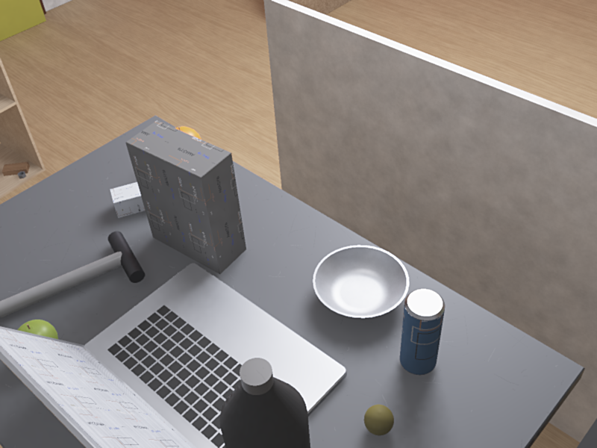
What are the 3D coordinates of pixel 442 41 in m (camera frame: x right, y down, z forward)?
(0.653, -0.829, 3.060)

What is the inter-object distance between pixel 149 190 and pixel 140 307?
0.618 feet

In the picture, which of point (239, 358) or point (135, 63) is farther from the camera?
point (135, 63)

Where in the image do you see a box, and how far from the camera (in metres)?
[189,194], 1.026 metres

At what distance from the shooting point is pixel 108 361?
39.15 inches

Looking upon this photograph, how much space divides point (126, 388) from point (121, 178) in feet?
1.657

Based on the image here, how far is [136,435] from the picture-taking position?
80.4 centimetres

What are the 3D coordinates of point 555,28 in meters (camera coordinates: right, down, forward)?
(1.180, -0.899, 3.092)

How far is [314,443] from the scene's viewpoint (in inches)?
35.31

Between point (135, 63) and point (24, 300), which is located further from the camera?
point (135, 63)

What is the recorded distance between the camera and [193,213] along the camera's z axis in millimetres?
1053

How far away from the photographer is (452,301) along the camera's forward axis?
1.056m

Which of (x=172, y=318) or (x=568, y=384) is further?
(x=172, y=318)

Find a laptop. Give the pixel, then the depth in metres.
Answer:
(166, 366), 0.982 metres

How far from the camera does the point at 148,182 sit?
3.551ft

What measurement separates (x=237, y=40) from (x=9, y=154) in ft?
3.823

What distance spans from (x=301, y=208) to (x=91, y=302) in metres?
0.399

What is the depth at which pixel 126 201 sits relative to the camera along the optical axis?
121.8cm

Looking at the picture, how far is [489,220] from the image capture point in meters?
1.449
